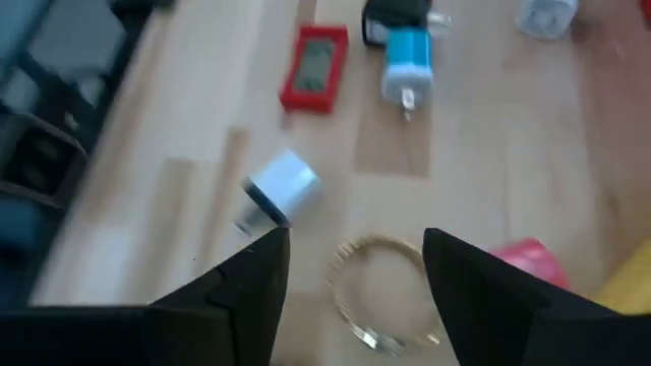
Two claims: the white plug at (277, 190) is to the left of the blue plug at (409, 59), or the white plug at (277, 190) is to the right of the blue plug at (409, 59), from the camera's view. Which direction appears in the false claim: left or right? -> right
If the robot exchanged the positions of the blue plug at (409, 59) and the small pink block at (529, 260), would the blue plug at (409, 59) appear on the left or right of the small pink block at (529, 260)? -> right
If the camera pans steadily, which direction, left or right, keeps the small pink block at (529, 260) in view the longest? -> right
